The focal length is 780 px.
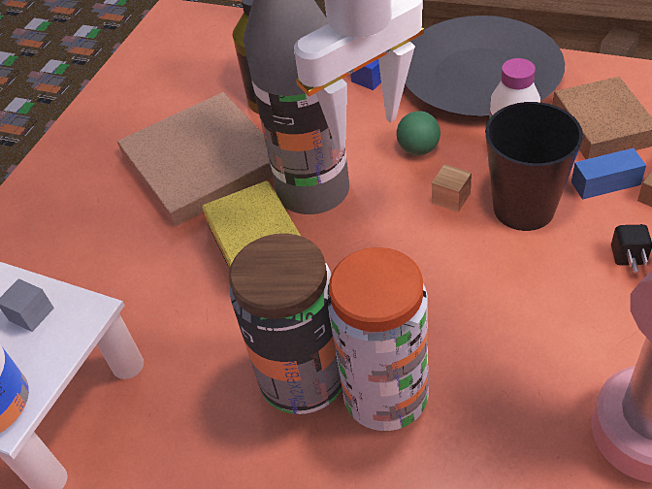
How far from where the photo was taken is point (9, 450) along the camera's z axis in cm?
55.1

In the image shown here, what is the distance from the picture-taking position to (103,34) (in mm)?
2667

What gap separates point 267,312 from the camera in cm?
53.3

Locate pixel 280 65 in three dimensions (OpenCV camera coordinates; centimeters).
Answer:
(-3.7, -14.8, 64.7)

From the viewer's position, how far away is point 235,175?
2.629 feet

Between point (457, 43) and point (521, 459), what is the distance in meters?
0.527

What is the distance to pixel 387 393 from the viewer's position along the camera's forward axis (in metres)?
0.571

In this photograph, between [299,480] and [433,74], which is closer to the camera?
[299,480]

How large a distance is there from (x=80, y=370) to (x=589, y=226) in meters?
0.484

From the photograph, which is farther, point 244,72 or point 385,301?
point 244,72

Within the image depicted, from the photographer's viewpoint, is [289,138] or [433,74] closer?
[289,138]

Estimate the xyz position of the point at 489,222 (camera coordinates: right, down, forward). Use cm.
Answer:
(15.8, -2.1, 75.2)

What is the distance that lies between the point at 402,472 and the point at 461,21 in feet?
1.863

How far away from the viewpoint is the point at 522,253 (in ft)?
2.372

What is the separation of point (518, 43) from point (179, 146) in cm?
41.3

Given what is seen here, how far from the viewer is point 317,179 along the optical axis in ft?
2.457

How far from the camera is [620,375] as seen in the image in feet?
1.940
